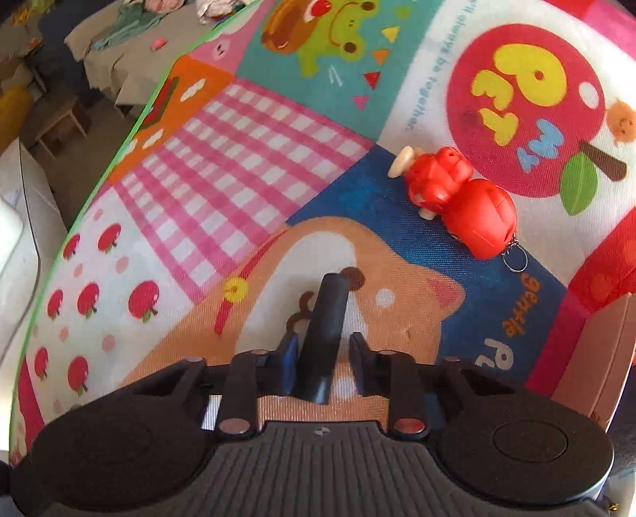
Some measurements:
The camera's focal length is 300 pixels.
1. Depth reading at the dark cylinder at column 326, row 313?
14.9cm
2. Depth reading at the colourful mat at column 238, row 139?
25.9cm
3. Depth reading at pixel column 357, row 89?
22.1cm
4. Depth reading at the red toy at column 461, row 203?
16.7cm
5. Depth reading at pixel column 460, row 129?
18.8cm
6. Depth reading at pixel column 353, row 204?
21.4cm
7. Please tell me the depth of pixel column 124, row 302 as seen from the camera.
19.0cm
